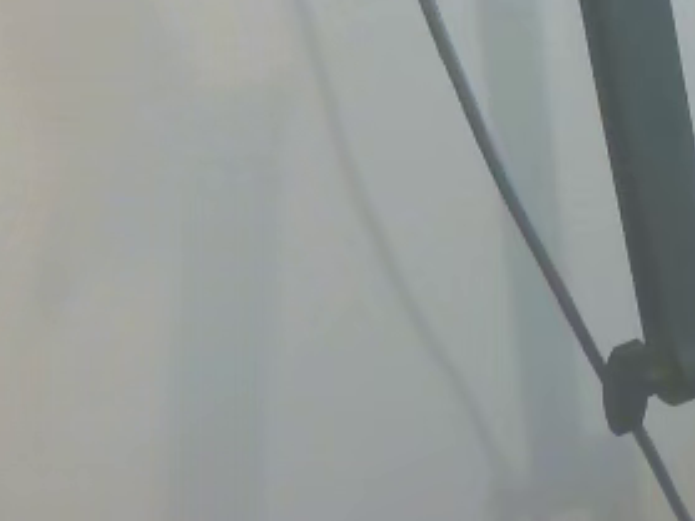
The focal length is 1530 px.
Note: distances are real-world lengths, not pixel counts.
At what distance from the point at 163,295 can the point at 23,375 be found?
59 millimetres

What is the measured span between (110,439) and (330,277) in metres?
0.107

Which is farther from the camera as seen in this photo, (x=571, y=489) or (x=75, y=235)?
(x=571, y=489)

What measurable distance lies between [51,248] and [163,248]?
42mm

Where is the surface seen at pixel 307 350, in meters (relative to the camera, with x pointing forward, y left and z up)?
(0.624, 0.016, -0.037)

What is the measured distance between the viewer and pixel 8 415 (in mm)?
585

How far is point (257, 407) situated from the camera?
624 millimetres

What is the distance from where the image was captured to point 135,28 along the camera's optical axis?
1.829 ft

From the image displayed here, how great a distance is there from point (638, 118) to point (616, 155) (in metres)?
0.015

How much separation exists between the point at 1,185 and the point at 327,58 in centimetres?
13.0

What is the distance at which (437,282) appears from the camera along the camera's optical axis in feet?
2.093

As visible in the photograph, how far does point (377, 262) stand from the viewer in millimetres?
624

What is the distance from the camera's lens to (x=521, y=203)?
633 millimetres

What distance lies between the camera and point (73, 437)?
1.959ft

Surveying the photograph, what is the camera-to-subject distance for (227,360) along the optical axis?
612 mm

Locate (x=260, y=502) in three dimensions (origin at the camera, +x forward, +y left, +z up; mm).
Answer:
(639, 36, -101)

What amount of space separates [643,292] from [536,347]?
0.169m

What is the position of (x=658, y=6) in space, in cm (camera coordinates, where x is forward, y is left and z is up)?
(47.5, -9.7, 7.9)

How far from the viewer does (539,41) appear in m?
0.617
